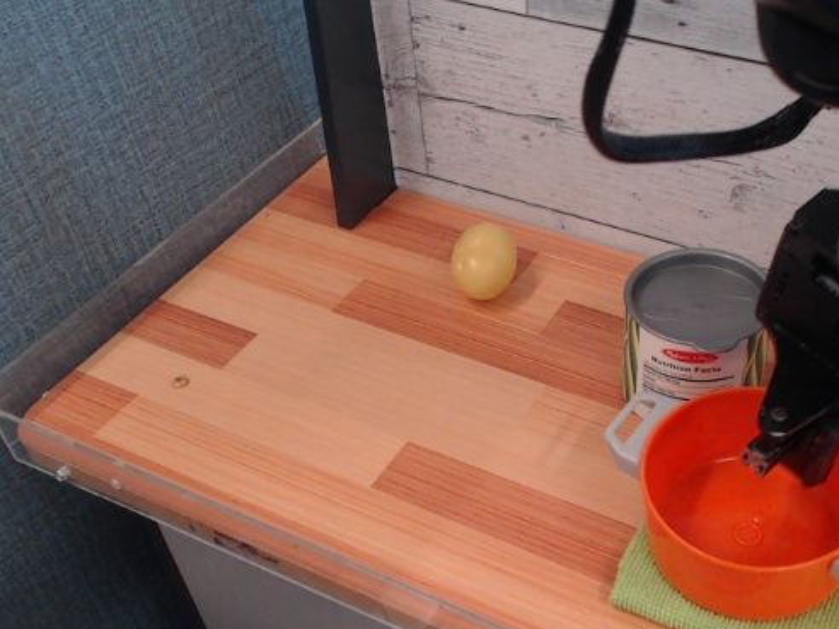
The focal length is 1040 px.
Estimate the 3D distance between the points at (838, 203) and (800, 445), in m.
0.088
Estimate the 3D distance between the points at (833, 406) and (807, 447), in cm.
1.8
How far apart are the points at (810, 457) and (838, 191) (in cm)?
9.4
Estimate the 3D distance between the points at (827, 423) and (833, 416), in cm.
0.4
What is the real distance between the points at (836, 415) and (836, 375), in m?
0.016
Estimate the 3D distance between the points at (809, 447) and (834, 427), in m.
0.015
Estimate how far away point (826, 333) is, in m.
0.350
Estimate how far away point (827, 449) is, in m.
0.366
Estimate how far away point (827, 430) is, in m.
0.358
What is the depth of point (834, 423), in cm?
35.9
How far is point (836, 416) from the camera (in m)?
0.361
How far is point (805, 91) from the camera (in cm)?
22.6
